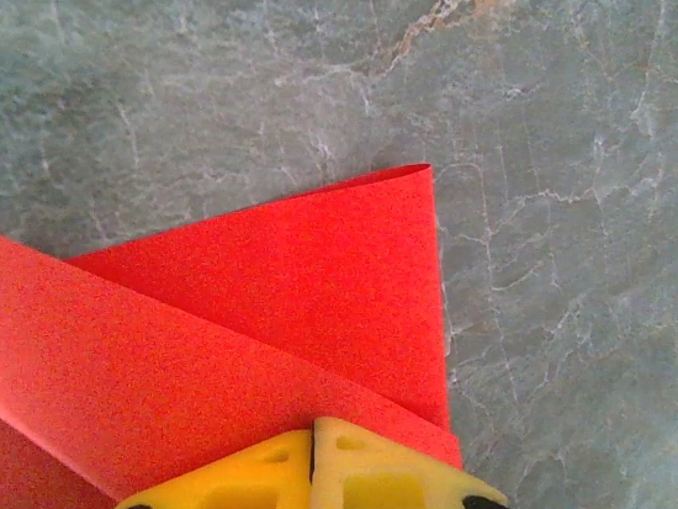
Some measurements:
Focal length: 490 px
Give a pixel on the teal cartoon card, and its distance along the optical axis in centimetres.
No teal cartoon card in view.

Find the distance between the paper seen at (232, 325) and the camera. Give it in centimetres.
7.8 centimeters.

